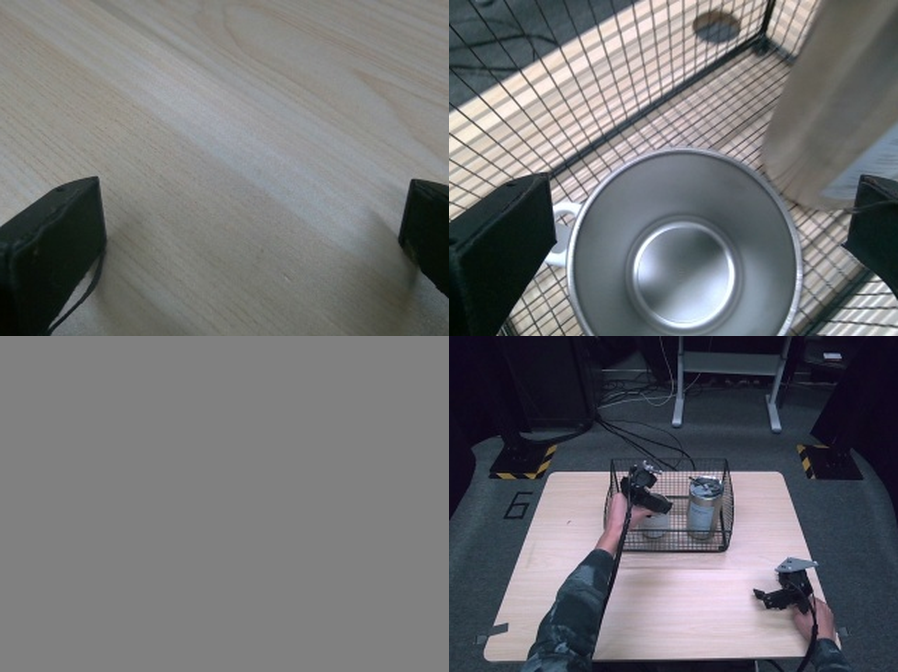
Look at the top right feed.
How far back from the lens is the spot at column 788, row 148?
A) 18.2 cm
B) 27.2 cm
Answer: A
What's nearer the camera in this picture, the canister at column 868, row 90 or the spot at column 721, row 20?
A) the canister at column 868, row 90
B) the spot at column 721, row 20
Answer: A
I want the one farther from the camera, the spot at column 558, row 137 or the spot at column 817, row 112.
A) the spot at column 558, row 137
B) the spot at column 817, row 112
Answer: A
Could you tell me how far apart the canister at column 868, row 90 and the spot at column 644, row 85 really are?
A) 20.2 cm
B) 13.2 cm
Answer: A
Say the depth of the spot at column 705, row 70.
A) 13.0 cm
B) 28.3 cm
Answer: B
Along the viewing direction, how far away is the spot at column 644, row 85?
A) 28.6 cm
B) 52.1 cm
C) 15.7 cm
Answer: A
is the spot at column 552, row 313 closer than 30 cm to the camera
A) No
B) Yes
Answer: B
